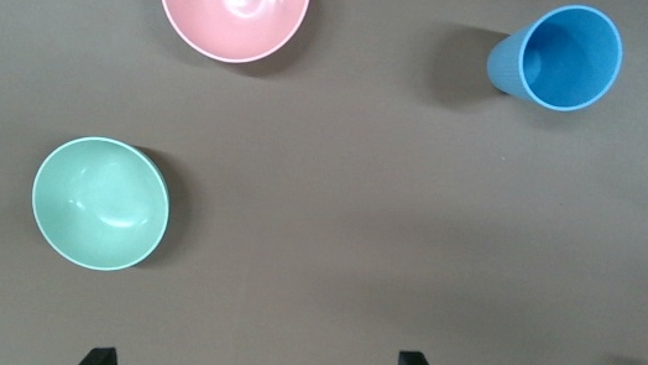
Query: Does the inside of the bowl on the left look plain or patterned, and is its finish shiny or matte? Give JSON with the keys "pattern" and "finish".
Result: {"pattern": "plain", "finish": "shiny"}
Query: The pale green bowl located at (100,202) width? No need to be exact. Spell it out.
Result: Thirteen centimetres
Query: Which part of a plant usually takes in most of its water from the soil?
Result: The roots take in most of a plant's water from the soil.
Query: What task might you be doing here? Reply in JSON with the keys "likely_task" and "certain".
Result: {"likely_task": "picking up or arranging tableware on a flat surface", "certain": false}
Query: camera to the pale green bowl located at (100,202) distance pls
No need to be exact. Spell it out.
Result: Fifty-two centimetres
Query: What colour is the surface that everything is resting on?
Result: The surface is a brownish grey.
